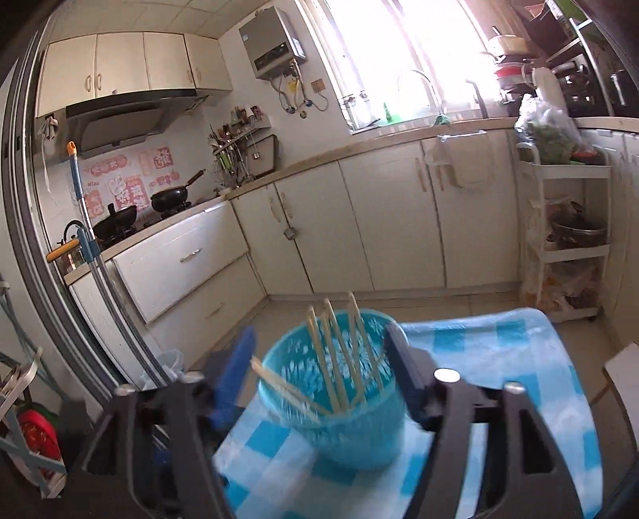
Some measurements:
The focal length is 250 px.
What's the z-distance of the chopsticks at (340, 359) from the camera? 24.5 centimetres
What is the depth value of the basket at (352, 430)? 14.7 centimetres
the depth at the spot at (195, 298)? 113.9 centimetres
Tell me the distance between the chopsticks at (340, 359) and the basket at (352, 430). 10.0 centimetres
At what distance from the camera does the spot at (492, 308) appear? 88.1 centimetres
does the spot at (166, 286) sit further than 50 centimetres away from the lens yes
